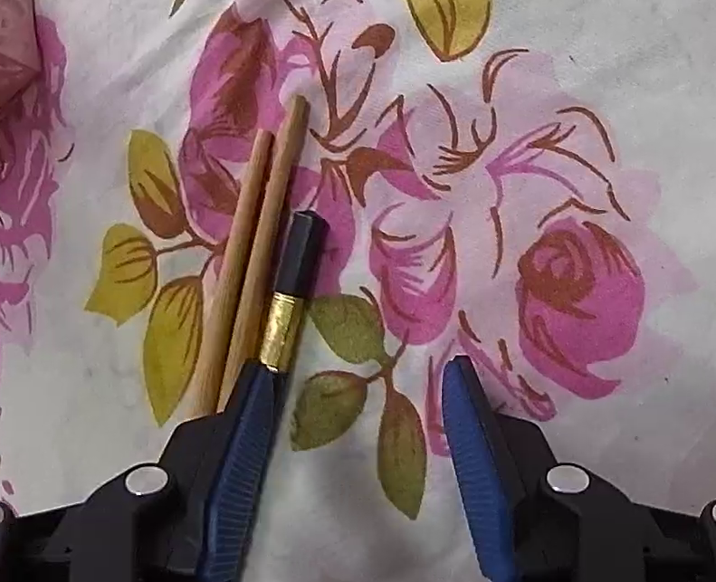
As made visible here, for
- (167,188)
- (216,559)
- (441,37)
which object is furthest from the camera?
(167,188)

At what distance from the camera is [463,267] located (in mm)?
130

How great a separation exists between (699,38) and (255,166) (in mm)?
121

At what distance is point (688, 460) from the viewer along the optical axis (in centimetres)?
11.1

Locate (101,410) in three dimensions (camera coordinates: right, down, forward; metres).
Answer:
(-0.081, 0.039, 0.162)

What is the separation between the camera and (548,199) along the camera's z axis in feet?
0.405

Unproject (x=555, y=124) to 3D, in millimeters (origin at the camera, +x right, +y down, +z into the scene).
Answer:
(47, -39, 123)

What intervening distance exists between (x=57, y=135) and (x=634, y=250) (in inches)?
7.32

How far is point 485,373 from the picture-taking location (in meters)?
0.128

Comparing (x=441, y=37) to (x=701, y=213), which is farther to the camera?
(x=441, y=37)

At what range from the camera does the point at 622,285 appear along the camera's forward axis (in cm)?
11.8

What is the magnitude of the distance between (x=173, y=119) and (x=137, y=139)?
15mm

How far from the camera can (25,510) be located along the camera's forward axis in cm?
17.5

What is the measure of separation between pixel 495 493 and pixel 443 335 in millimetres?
57

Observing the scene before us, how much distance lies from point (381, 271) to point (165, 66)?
9.6cm

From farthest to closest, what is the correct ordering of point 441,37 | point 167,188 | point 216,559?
1. point 167,188
2. point 441,37
3. point 216,559

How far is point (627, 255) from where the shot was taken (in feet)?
0.385

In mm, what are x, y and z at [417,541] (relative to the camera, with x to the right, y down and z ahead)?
(15, 64, 131)

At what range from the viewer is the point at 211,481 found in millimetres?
81

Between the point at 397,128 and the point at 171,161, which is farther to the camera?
the point at 171,161

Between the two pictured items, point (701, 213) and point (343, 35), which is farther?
point (343, 35)

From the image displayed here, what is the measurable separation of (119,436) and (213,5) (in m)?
0.138

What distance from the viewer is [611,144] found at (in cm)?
11.9
